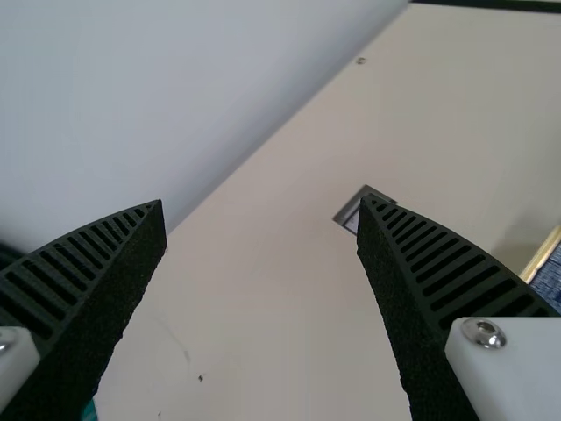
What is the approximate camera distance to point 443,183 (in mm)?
388

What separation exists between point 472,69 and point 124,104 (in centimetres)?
46.5

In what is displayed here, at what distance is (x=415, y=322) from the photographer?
8.2 centimetres

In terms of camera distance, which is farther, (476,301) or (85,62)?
(85,62)

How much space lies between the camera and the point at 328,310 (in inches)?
14.24

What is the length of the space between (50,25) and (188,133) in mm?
203

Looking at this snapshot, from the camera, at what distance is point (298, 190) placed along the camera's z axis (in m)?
0.468

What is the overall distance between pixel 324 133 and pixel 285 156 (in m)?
0.067

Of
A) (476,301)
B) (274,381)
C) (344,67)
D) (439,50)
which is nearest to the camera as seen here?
(476,301)

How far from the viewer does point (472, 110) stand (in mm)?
423

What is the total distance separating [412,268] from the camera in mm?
93

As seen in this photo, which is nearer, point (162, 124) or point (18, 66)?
point (18, 66)

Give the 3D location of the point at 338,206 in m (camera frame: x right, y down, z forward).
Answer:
(0.072, 0.002, 0.427)

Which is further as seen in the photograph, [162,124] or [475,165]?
[162,124]

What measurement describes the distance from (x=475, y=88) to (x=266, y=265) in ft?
1.155

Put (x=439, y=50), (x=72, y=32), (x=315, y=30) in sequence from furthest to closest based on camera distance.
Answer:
1. (x=315, y=30)
2. (x=439, y=50)
3. (x=72, y=32)

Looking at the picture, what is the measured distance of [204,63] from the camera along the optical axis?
0.480m

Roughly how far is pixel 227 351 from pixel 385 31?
0.556m

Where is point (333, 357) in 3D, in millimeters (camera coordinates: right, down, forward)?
(52, 149, 333)

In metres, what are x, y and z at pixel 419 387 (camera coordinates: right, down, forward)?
(0.033, 0.043, 0.080)

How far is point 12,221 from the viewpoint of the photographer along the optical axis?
0.432 meters

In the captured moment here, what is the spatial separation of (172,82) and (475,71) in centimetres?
40.9

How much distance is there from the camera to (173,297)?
45.1 centimetres
